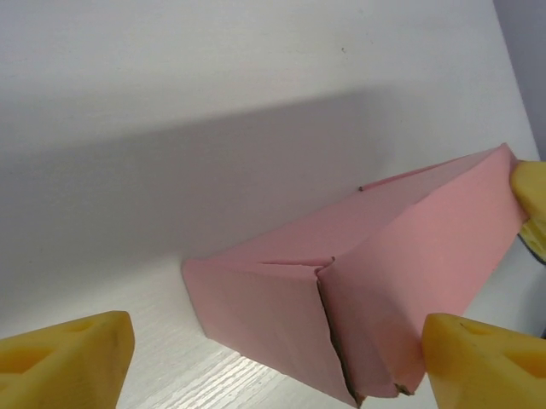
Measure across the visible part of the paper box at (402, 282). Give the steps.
Real span ≈ 13.4 cm
Edge pixels: (240, 352), (515, 235)
Apparent span = sqrt((515 - 240)^2 + (352 - 235)^2) = 299 px
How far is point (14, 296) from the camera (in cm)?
12.8
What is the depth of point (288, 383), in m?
0.191
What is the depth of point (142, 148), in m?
0.165
